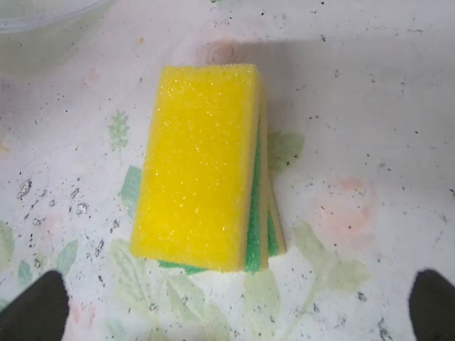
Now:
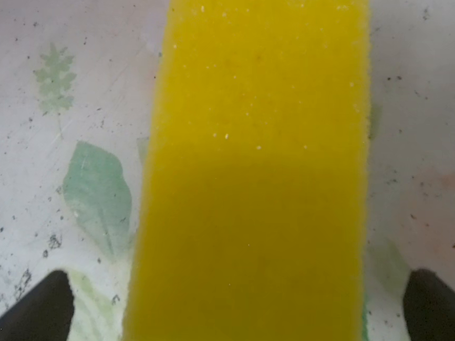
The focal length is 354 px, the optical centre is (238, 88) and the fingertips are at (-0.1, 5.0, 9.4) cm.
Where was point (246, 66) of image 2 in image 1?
[191, 119]
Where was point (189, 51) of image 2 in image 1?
[165, 112]
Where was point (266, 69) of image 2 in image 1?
[200, 120]
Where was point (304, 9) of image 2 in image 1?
[220, 86]
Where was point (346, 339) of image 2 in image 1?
[229, 248]
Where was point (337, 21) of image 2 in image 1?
[235, 91]
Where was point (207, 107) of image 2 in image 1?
[172, 143]
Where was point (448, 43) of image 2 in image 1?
[350, 91]
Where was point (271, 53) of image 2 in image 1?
[203, 111]
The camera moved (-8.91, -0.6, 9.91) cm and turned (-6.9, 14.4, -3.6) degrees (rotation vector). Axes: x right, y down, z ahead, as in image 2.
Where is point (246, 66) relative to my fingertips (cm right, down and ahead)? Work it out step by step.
Same point in image 1: (191, 119)
Lens distortion: small
With the camera's turn undone = (191, 119) rotated by (6.9, -14.4, 3.6) degrees = (95, 71)
Disparity in x = 95 - 246 = -151 px
Pixels from centre = 95 - 238 = -143 px
Depth = (focal length · move right - pixels from centre · move ahead) / disparity = (354 · (-8.91) - (-143) · 9.91) / (-151) = (-3154.14 - (-1417.13)) / (-151) = -1737.01 / (-151) = 11.5 cm
Right of the camera = (x - centre x) · depth / focal length = (246 - 238) · 11.5 / 354 = 0.3 cm
Down from the camera = (y - centre y) · depth / focal length = (66 - 88) · 11.5 / 354 = -0.7 cm
Offset = (right, down, depth) - fingertips = (0.3, -0.7, 11.5) - (-0.1, 5.0, 9.4) = (0.4, -5.7, 2.1) cm
Between the fingers? no
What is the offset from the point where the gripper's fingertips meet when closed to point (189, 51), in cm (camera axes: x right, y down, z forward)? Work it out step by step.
Same point in image 1: (165, 112)
Lens distortion: small
With the camera's turn undone = (165, 112) rotated by (6.9, -14.4, 3.6) degrees = (65, 61)
Disparity in x = 65 - 189 = -124 px
Pixels from centre = 65 - 238 = -173 px
Depth = (focal length · move right - pixels from centre · move ahead) / disparity = (354 · (-8.91) - (-173) · 9.91) / (-124) = (-3154.14 - (-1714.43)) / (-124) = -1439.71 / (-124) = 11.6 cm
Right of the camera = (x - centre x) · depth / focal length = (189 - 238) · 11.6 / 354 = -1.6 cm
Down from the camera = (y - centre y) · depth / focal length = (51 - 88) · 11.6 / 354 = -1.2 cm
Offset = (right, down, depth) - fingertips = (-1.6, -1.2, 11.6) - (-0.1, 5.0, 9.4) = (-1.5, -6.2, 2.2) cm
Between the fingers? no
